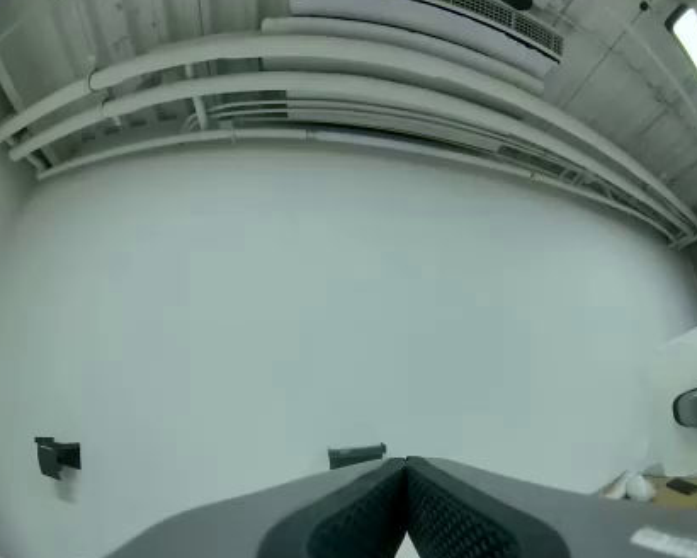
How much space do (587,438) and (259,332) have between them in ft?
4.809

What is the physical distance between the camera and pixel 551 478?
24.12 inches

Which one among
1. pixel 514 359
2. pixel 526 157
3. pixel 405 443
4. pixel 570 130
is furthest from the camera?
pixel 526 157

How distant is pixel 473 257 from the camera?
3.589 feet

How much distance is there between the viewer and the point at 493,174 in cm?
145.9

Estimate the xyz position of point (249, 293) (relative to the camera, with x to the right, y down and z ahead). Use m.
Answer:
(-0.359, 0.045, 0.934)

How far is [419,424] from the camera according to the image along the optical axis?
28.83 inches

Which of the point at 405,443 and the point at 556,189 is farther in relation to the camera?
the point at 556,189

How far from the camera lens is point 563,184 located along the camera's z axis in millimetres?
1396

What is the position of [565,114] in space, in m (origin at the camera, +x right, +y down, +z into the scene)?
(1.111, -0.993, 1.029)

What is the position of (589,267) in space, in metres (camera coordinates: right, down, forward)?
(1.474, -0.143, 1.184)

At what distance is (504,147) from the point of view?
4.713ft

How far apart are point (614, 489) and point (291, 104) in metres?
2.509

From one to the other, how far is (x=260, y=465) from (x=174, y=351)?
48.0 cm

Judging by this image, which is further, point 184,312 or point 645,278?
point 645,278

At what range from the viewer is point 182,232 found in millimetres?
1059

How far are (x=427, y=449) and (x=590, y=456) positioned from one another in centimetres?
85.1

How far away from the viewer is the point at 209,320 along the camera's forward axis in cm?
87.6

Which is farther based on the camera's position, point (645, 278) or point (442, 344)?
point (645, 278)

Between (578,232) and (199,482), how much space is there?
2370 millimetres

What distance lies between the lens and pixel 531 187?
1464mm

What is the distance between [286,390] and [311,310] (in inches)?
11.22

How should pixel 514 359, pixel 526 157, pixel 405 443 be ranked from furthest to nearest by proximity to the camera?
pixel 526 157 > pixel 514 359 > pixel 405 443
